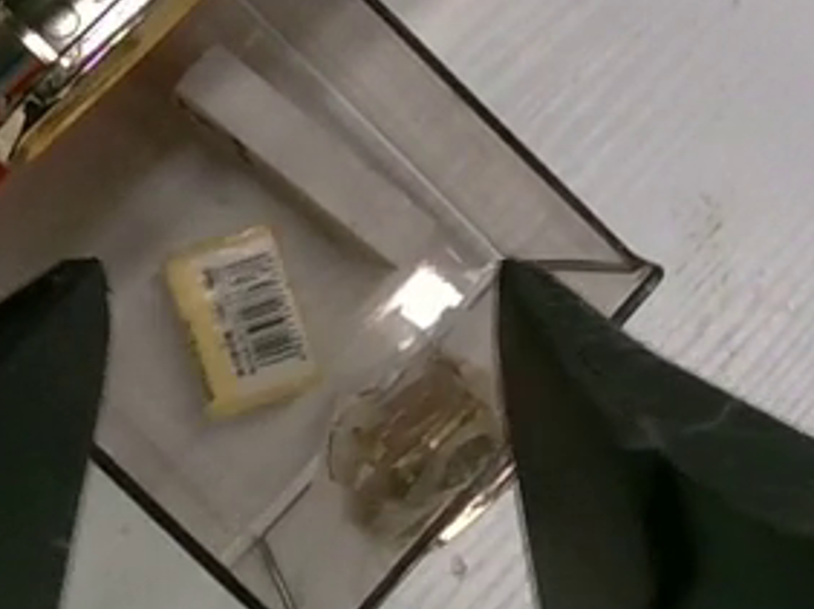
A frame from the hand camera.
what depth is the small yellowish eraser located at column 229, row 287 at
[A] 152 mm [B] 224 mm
B
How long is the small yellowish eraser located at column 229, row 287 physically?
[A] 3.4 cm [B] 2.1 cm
A
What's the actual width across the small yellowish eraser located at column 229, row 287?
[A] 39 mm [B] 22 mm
B
